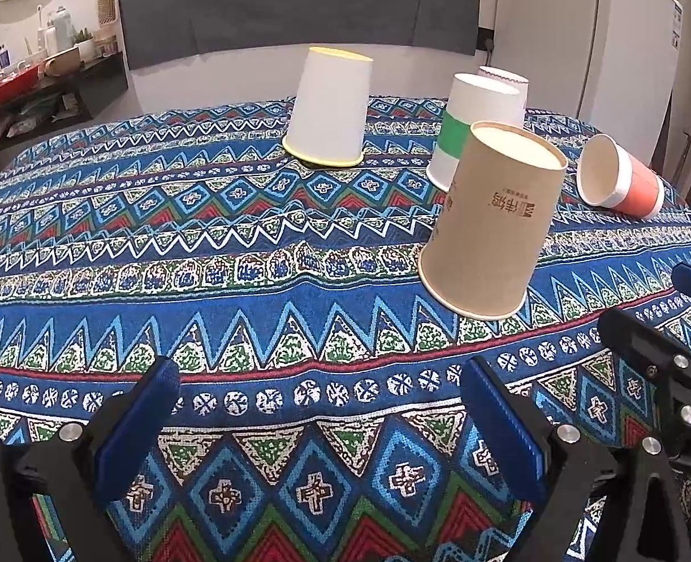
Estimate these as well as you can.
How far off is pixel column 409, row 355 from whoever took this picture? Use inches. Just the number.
6.3
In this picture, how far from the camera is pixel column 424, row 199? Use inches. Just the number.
10.1
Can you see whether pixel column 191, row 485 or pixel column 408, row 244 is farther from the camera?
pixel column 408, row 244
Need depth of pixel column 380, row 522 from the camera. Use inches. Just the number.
4.1
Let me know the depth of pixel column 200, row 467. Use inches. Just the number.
4.5
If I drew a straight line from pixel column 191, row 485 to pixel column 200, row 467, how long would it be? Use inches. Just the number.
0.3
